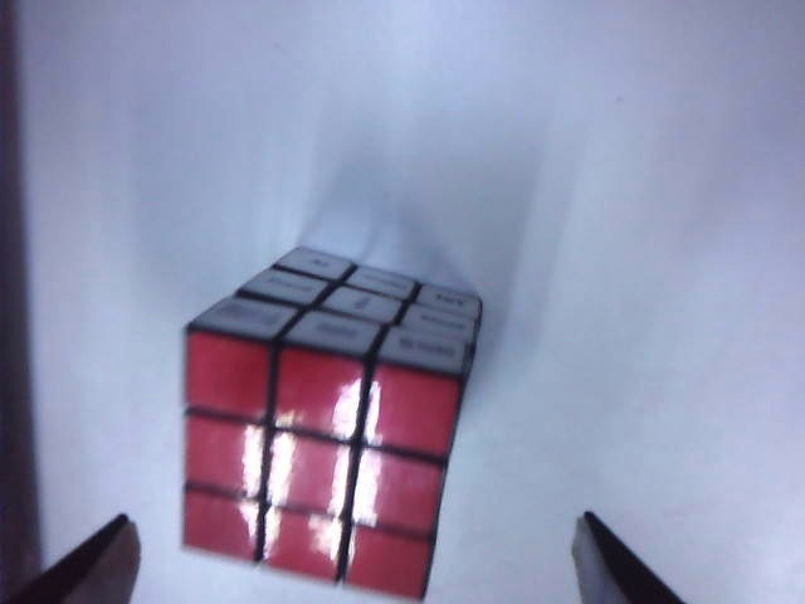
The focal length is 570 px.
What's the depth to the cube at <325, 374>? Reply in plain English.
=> The camera is 11.6 centimetres from the cube at <325, 374>.
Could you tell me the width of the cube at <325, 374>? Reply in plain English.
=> Best guess: 5.7 centimetres.
